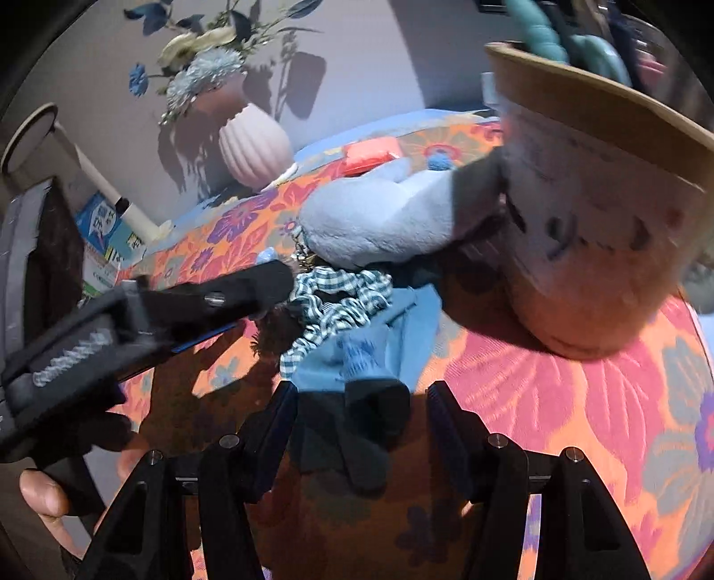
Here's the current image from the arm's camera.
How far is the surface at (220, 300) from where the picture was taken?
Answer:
About 3.4 in.
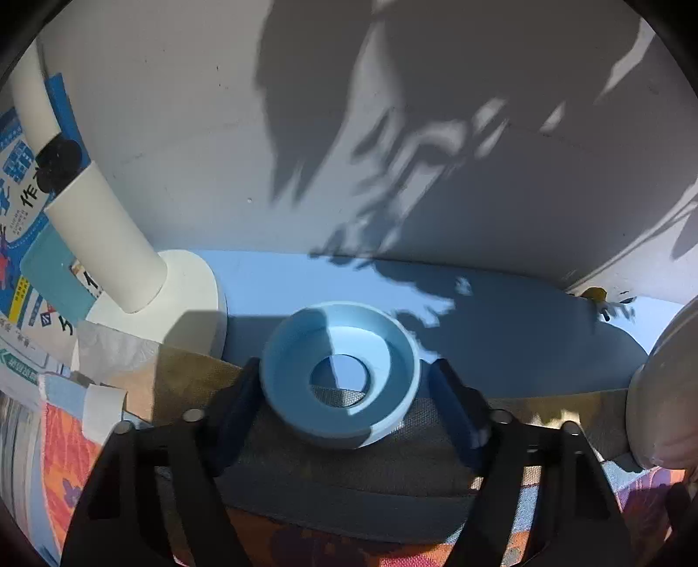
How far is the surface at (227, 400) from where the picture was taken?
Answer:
About 3.2 in.
